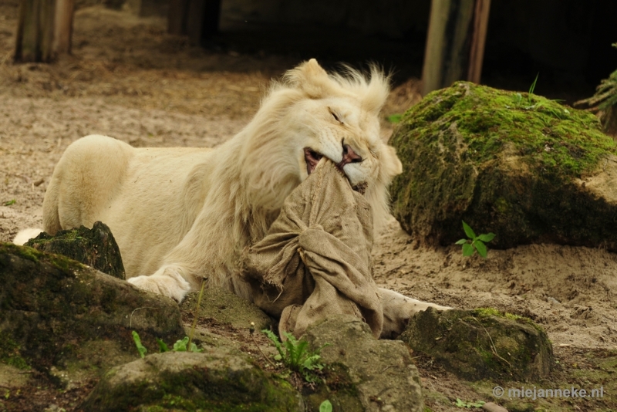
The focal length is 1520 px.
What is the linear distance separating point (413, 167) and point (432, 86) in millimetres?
7493

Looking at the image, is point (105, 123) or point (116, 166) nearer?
point (116, 166)

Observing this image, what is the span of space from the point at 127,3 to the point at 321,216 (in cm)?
2569

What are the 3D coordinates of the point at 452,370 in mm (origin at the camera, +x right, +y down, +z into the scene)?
(634, 726, 6695)

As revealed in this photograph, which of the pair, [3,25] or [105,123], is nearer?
[105,123]

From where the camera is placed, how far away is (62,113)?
17.5 meters

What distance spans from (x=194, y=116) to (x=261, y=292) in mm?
11453

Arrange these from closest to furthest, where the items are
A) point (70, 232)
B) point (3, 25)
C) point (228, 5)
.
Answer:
point (70, 232)
point (3, 25)
point (228, 5)

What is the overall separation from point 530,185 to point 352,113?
2242 mm

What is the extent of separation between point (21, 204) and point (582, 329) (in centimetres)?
549

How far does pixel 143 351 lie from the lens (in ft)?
16.7

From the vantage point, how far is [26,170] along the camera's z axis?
13844 mm

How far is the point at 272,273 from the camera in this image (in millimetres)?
7352

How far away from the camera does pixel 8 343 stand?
492 cm

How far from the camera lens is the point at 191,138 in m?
16.9

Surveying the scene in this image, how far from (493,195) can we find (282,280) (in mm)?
3160

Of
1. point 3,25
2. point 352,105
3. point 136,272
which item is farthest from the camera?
point 3,25

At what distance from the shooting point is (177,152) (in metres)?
11.1

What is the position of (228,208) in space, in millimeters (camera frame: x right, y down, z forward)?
(-450, 15, 8562)

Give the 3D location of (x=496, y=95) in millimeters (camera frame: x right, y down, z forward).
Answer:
(1425, -840, 11523)

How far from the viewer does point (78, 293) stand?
5.27 metres

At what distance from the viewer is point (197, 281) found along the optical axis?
809cm

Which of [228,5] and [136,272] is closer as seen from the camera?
[136,272]
